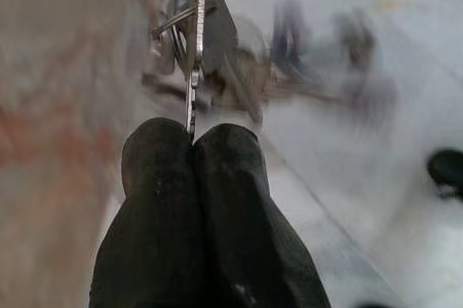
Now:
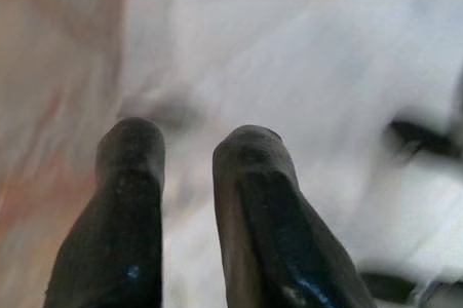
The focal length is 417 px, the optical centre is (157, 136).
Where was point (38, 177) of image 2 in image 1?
[45, 118]
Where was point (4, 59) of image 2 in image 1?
out of view
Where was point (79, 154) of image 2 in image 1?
[95, 107]
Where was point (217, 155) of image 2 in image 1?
on the gripper
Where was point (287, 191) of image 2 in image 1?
on the gripper
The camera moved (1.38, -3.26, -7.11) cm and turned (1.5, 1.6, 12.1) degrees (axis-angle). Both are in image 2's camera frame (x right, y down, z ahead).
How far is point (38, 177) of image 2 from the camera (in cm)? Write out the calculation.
In image 1: (45, 118)
Lens distortion: small
Corrected for the turn = (45, 118) rotated by (-1.5, -1.6, -12.1) degrees = (32, 154)
Shift in y = 154 − 177 = -23 px
Pixels from centre = 154 − 136 = 18 px
Depth = (focal length × move down − pixels from centre × move ahead) ÷ shift = (417 × (-3.26) − 18 × (-7.11)) ÷ (-23) = (-1359.42 − (-127.98)) ÷ (-23) = -1231.44 ÷ (-23) = 53.5 cm
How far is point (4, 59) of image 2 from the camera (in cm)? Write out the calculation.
In image 1: out of view, so can't triangulate
Estimated depth ≈ 49.0 cm
